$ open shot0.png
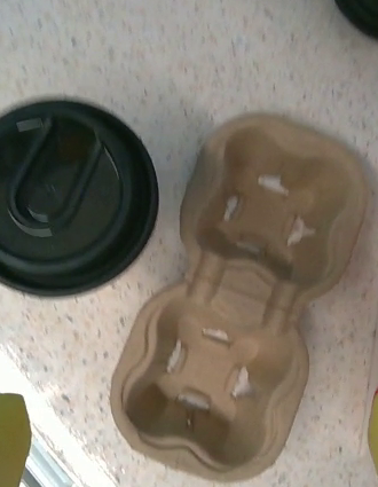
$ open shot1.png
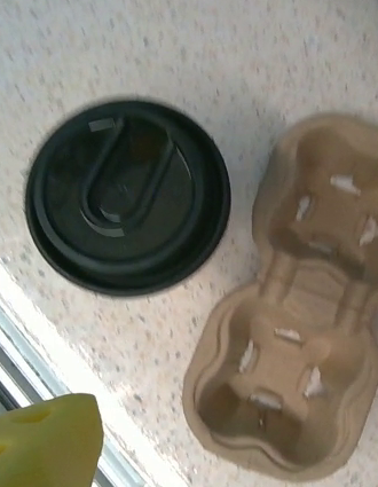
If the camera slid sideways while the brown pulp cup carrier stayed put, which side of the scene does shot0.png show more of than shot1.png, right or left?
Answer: right
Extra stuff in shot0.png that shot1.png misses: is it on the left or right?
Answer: right
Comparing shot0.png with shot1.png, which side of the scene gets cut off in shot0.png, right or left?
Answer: left
